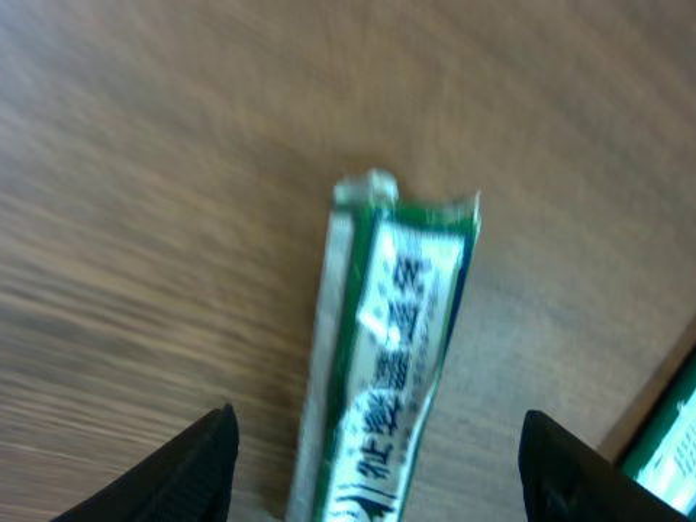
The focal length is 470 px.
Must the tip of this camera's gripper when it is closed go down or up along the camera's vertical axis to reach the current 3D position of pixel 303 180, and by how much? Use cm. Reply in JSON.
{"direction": "up", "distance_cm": 5.6}

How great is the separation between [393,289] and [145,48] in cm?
7.8

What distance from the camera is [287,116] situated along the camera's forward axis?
12.2cm

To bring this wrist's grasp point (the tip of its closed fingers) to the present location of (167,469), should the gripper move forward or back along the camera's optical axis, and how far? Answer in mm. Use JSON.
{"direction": "back", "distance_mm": 26}

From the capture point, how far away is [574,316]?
165mm

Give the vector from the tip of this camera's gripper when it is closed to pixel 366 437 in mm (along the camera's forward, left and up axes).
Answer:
(13, 2, -6)

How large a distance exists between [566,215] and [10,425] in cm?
16.8

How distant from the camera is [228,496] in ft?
0.300

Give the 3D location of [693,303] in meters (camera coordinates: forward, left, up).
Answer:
(0.186, -0.145, -0.018)

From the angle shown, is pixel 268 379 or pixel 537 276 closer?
pixel 268 379

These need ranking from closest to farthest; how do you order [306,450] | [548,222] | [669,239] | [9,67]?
[9,67] < [306,450] < [548,222] < [669,239]

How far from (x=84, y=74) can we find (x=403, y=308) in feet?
0.285

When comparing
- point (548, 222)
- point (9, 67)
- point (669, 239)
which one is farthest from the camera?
point (669, 239)

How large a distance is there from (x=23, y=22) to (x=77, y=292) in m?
0.058

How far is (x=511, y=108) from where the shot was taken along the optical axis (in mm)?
142

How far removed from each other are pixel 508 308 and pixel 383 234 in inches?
2.95

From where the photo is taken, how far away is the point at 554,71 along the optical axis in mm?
145

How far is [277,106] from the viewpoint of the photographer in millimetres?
120

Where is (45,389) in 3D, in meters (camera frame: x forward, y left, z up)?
(0.115, 0.071, -0.030)

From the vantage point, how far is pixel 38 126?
10.5 cm

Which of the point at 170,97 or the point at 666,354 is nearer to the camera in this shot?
the point at 170,97

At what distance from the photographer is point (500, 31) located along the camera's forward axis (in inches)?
5.37

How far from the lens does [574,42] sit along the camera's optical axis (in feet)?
0.477

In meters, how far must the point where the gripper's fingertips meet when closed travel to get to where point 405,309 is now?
0.026

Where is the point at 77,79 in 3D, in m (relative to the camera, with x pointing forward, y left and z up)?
(0.106, 0.059, 0.040)

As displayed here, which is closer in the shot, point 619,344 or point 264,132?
point 264,132

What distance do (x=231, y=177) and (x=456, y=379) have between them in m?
0.094
